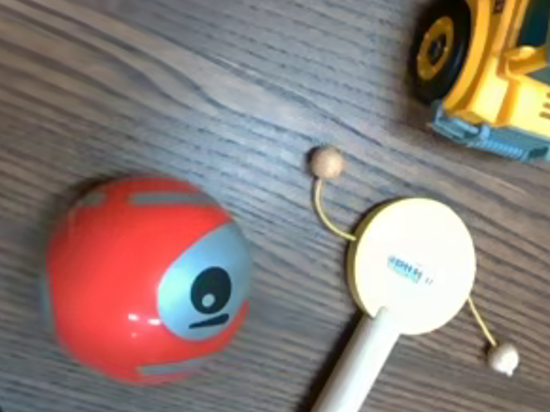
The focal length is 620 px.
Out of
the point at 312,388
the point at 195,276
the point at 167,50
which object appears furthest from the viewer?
the point at 312,388

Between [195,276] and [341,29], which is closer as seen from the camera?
[195,276]

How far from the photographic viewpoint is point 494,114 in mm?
194

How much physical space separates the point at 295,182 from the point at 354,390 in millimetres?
78

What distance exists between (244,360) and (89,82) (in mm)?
109

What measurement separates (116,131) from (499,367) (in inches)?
6.76

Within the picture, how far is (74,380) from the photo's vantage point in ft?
0.689

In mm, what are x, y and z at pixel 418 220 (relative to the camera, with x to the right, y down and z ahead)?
(54, 5, 225)

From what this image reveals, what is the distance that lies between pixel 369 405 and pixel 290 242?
0.239 ft

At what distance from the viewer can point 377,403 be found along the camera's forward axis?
23.6 cm

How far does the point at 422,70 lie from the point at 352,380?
11.4 cm

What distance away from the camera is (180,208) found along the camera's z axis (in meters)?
0.165

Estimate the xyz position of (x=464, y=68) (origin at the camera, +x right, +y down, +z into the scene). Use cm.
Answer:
(6.2, -4.4, 19.6)

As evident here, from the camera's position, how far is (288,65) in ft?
0.711

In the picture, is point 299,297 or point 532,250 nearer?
point 299,297

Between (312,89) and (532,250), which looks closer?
(312,89)

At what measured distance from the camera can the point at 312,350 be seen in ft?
0.749

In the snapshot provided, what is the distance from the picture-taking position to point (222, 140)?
214 millimetres

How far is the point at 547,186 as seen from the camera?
0.804 feet

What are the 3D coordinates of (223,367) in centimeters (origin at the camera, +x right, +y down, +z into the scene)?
(-1.8, 5.8, 22.1)

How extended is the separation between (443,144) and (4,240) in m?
0.158

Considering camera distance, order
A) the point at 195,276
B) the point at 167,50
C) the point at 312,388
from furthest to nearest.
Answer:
the point at 312,388, the point at 167,50, the point at 195,276

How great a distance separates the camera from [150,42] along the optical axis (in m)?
0.206
